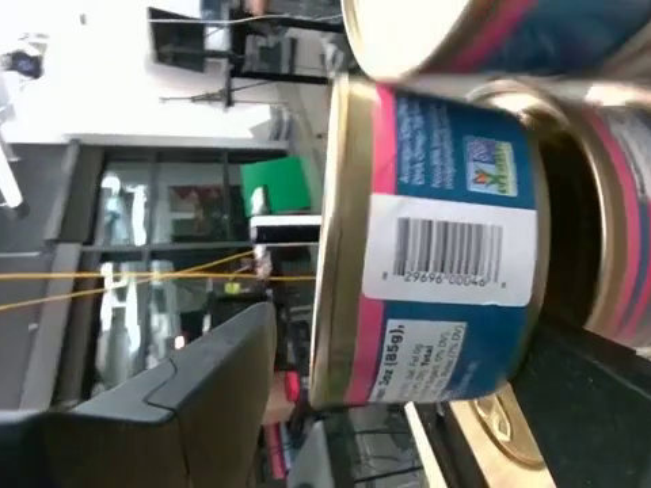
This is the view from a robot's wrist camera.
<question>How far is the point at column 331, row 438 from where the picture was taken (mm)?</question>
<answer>Somewhere near 893 millimeters.</answer>
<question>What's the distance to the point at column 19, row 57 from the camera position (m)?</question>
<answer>Roughly 4.010 meters.</answer>
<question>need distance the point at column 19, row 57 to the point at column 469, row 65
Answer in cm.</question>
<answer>roughly 503.1 centimeters</answer>
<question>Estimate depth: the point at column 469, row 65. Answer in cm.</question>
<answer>That's 10.0 centimeters.</answer>
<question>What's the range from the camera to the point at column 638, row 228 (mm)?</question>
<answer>Looks like 91 millimeters.</answer>
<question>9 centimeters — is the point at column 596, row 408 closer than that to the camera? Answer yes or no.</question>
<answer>yes</answer>
